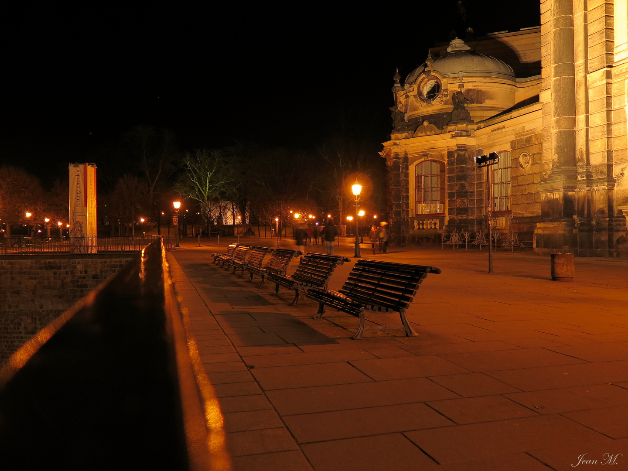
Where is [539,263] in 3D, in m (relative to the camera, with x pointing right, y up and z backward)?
(8.23, -1.01, -19.97)

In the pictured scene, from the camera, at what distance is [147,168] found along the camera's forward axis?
6278 centimetres

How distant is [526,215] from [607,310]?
2361cm

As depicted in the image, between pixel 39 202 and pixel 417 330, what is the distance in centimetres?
6388

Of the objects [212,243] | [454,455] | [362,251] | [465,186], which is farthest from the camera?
[212,243]

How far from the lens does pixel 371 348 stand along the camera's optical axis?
6.16 meters

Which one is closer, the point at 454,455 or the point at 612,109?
the point at 454,455

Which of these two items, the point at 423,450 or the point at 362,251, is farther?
the point at 362,251

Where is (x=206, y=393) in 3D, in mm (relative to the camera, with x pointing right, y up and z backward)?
(-857, -1261, -4383)

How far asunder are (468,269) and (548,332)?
1058 centimetres

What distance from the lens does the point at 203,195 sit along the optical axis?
6297 centimetres

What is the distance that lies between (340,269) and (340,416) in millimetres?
13504

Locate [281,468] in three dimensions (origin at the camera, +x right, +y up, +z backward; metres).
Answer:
(-0.18, -1.29, -3.03)

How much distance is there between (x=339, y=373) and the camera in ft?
16.7

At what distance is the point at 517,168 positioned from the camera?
3198 centimetres

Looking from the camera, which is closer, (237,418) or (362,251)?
(237,418)

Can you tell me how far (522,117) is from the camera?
30.7m

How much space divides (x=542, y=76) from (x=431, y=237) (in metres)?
15.6

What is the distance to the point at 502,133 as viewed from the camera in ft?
109

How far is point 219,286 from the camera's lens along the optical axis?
1262cm

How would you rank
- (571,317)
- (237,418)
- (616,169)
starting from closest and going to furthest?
(237,418) < (571,317) < (616,169)

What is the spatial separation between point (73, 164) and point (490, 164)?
24259 mm

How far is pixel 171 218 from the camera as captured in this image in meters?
77.0
